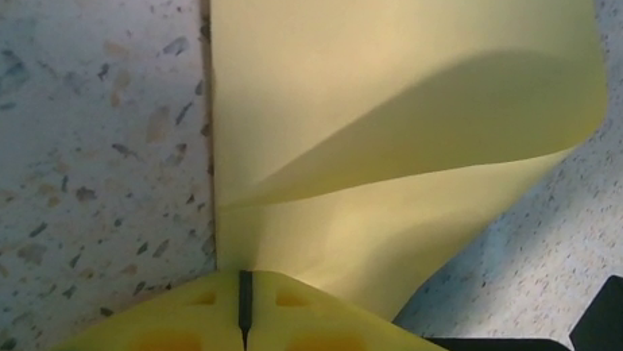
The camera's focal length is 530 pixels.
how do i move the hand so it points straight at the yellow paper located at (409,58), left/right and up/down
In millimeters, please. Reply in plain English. Depth aside, aligning with the yellow paper needs a move of 30 mm right and 36 mm up.
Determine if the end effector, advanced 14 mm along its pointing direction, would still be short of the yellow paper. yep
